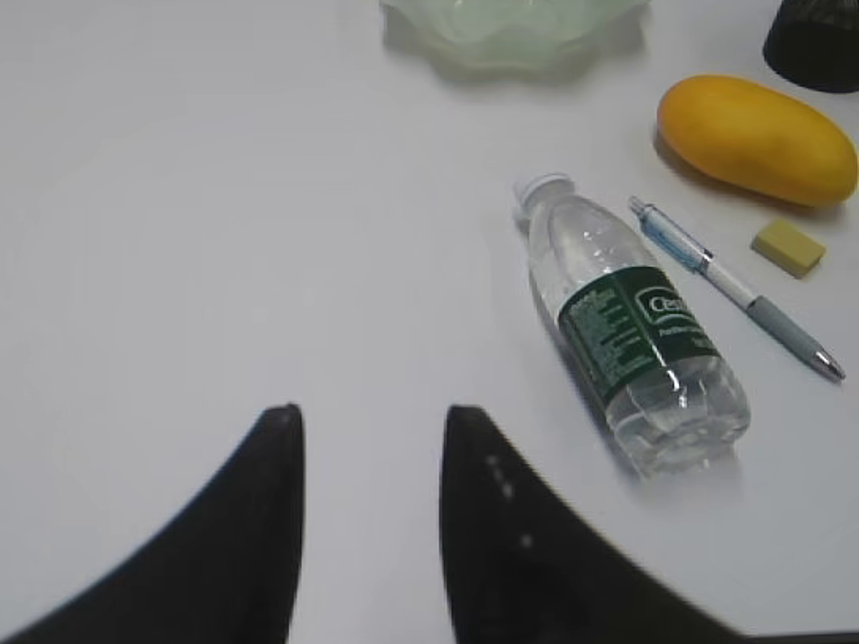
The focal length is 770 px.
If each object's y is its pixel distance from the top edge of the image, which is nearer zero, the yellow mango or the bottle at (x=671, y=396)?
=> the yellow mango
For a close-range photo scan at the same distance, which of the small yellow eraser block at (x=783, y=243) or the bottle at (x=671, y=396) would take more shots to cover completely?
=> the bottle
